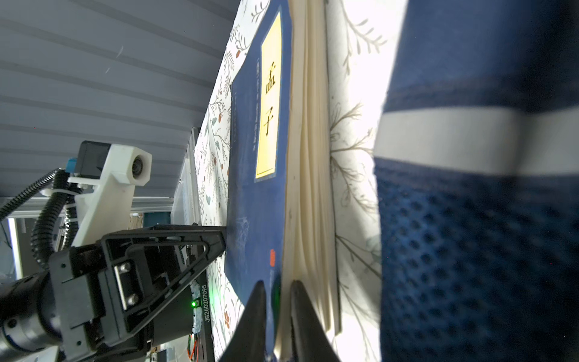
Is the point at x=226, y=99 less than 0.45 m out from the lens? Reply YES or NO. YES.
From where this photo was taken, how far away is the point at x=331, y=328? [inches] 3.9 in.
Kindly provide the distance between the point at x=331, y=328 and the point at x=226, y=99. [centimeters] 24.8 cm.
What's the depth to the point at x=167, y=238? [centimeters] 16.9 cm.
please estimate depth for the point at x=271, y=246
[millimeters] 105 mm.
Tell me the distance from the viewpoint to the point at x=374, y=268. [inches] 3.6 in.
